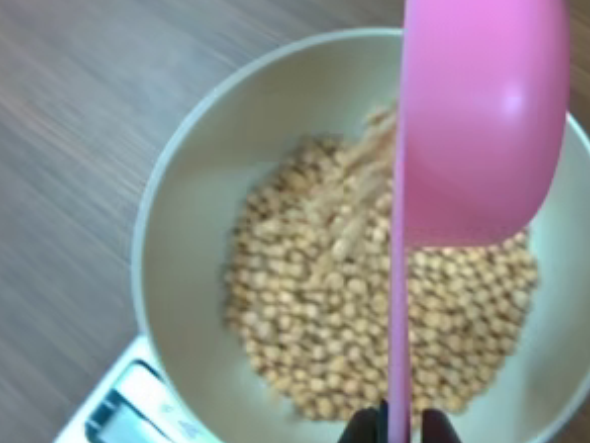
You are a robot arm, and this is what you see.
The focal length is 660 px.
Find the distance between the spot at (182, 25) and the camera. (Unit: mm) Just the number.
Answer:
393
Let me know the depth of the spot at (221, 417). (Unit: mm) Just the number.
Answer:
227
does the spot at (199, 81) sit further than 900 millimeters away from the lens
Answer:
no
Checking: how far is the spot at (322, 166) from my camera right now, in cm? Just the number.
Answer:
28.2
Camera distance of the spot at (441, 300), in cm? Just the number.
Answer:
26.1
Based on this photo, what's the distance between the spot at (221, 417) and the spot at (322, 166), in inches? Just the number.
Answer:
4.3
